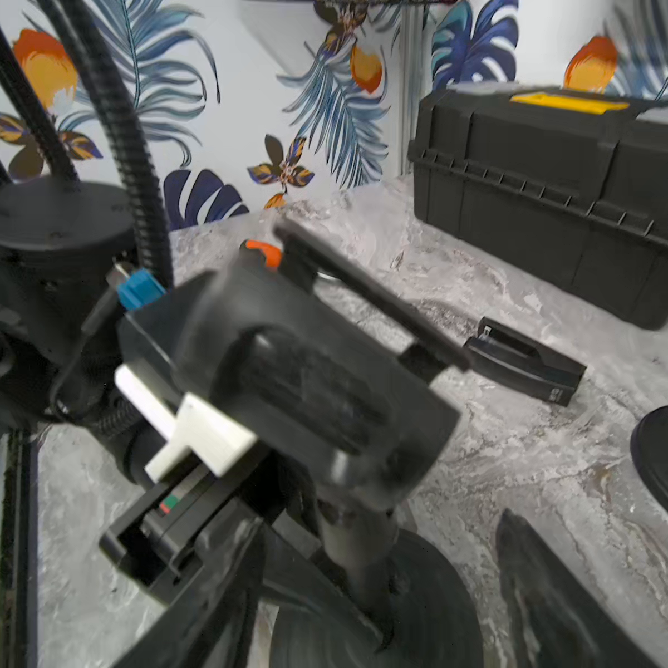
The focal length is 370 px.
Prompt: Move the jaws to point at the black toolbox at (610, 193): how far each way?
A) left: 0.229 metres; up: 0.031 metres
B) right: 0.229 metres; down: 0.031 metres
C) right: 0.229 metres; up: 0.031 metres
D) left: 0.229 metres; down: 0.031 metres
Response: C) right: 0.229 metres; up: 0.031 metres

Prompt: Please estimate how far the black toolbox at (610, 193) lies ahead of the gripper tips along its pointing axis.
A) 0.340 metres
B) 0.183 metres
C) 0.630 metres
D) 1.167 metres
Response: A) 0.340 metres

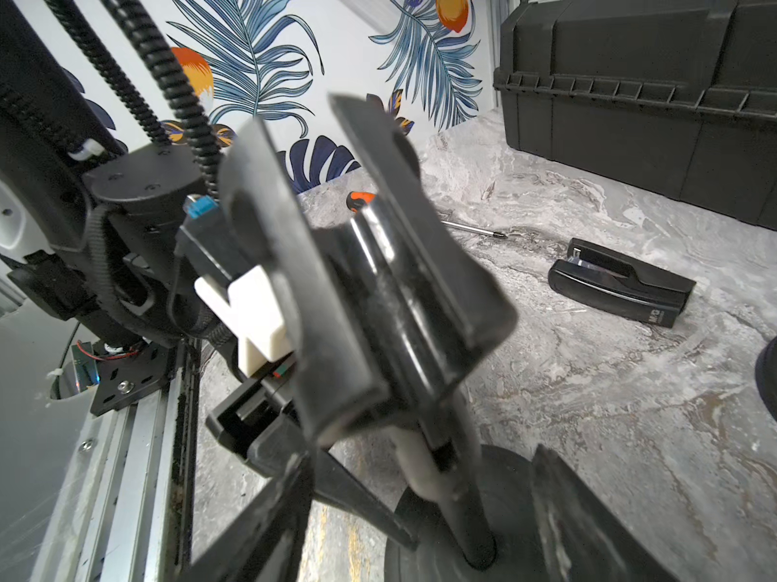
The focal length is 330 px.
Prompt: Move the jaws to point at the black toolbox at (736, 105): how far each way?
A) left: 0.265 metres; up: 0.091 metres
B) right: 0.265 metres; up: 0.091 metres
C) left: 0.265 metres; down: 0.091 metres
D) right: 0.265 metres; down: 0.091 metres
Response: B) right: 0.265 metres; up: 0.091 metres

Prompt: Please estimate how far the black toolbox at (736, 105) lies ahead of the gripper tips along its pointing axis.
A) 0.254 metres
B) 0.130 metres
Response: A) 0.254 metres

